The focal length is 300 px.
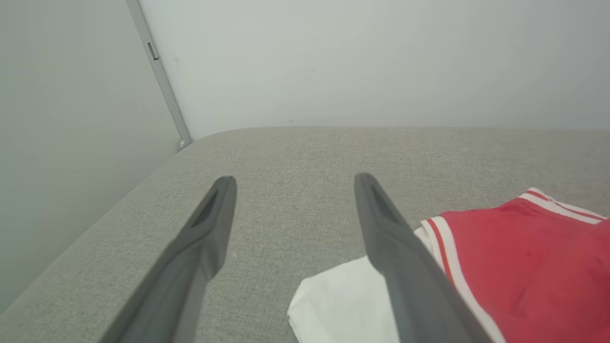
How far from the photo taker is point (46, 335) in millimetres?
221

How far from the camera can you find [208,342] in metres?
0.196

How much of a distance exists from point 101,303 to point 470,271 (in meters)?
0.273

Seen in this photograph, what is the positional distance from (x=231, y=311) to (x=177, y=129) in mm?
606

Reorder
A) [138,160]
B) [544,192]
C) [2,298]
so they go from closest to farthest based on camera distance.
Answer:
[544,192], [2,298], [138,160]

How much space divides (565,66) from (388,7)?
29.9 cm

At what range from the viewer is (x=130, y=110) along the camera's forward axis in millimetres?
593

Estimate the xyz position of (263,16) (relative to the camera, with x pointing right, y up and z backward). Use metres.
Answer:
(-0.076, 0.287, -0.546)

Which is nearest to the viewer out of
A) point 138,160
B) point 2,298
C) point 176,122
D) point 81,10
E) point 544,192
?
point 544,192

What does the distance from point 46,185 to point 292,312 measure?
1.559 feet

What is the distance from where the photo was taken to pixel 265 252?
24.7 centimetres

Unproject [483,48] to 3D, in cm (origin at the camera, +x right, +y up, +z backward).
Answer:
(29.4, 20.2, -47.4)

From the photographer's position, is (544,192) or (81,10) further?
(81,10)

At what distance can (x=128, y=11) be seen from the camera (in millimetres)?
565

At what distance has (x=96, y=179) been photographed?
0.538m

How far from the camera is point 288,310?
0.203m

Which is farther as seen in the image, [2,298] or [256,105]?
[256,105]

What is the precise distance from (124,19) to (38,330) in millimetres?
549

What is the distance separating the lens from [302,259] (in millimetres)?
235

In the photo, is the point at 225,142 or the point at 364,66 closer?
the point at 225,142

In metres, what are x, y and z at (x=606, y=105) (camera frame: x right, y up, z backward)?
(0.501, 0.109, -0.464)

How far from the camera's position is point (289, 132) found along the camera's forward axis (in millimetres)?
453

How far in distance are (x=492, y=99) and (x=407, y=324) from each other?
1.865 ft
